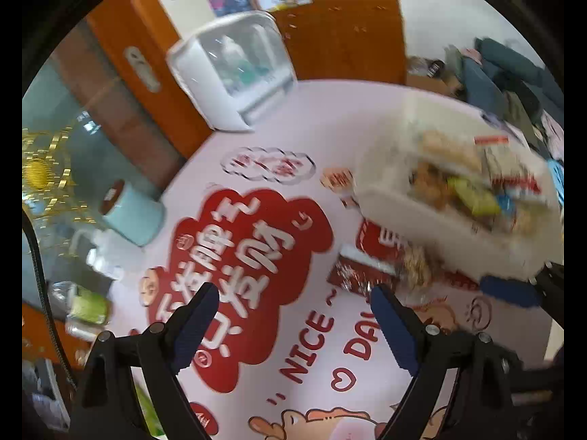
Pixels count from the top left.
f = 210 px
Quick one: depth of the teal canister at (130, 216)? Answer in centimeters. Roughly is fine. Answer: Roughly 33 centimeters.
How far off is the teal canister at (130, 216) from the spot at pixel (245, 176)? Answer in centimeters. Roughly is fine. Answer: Roughly 26 centimeters.
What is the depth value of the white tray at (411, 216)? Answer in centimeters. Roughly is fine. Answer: Roughly 19 centimeters.
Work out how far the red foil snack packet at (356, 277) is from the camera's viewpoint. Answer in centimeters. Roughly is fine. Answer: Roughly 23 centimeters.
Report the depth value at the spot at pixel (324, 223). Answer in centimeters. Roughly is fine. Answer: Roughly 29 centimeters.
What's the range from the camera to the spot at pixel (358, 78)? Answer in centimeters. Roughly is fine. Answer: Roughly 143 centimeters.
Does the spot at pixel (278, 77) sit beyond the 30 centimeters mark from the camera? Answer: Yes.
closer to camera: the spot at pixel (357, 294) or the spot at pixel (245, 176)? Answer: The spot at pixel (357, 294).
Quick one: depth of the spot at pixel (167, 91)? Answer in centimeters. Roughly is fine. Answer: Roughly 38 centimeters.
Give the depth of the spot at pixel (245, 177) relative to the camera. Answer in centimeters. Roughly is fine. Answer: Roughly 39 centimeters.
